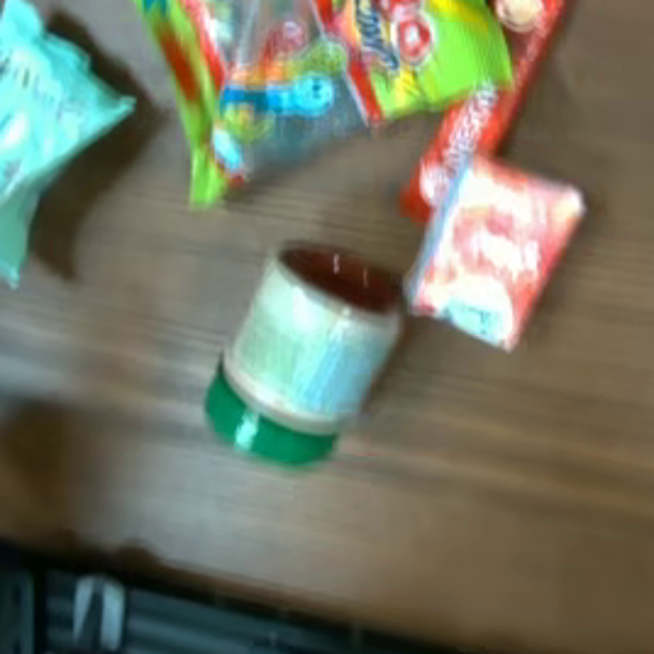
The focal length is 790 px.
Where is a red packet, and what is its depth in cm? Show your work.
Position in the image: (508, 215)
Opposite edges: (454, 324), (529, 176)
Span in pixels = √((529 - 454)² + (324 - 176)²) = 166 px
Real span ≈ 7.2 cm
Depth = focal length × real span / span in pixels = 790 × 7.2 / 166 = 34.3 cm
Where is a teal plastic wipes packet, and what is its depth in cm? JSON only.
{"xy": [37, 111], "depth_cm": 37.1}
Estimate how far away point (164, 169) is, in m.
0.403
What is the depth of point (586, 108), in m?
0.353
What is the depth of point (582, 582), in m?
0.392
